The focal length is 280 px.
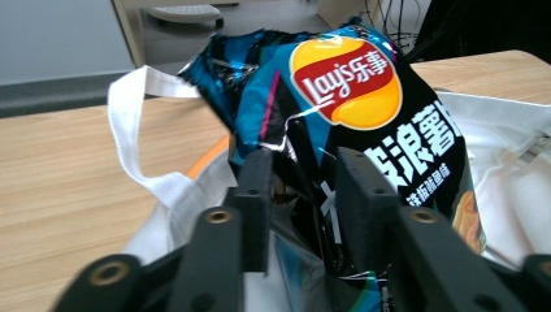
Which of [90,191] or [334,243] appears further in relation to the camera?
[90,191]

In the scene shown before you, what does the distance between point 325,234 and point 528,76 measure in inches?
20.56

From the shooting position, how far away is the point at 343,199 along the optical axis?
92mm

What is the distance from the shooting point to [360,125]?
0.113 m

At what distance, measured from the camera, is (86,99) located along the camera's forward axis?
1.228m

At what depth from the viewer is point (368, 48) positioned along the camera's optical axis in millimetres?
136

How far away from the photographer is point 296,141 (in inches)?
4.17

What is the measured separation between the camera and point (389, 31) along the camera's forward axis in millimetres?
1652

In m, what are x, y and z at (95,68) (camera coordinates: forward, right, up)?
(1.196, -0.771, 0.376)

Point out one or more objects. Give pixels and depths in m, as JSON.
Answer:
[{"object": "packet", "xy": [351, 122], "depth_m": 0.112}]

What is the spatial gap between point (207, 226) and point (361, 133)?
73 mm

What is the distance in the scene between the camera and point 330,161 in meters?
0.105

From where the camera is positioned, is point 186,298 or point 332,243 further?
point 332,243

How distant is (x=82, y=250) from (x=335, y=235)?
8.06 inches

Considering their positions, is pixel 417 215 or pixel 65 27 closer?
pixel 417 215

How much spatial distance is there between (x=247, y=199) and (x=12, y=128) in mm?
334

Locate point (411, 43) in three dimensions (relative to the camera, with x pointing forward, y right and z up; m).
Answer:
(1.659, 0.801, 0.667)

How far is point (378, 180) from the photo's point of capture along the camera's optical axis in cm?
8.0
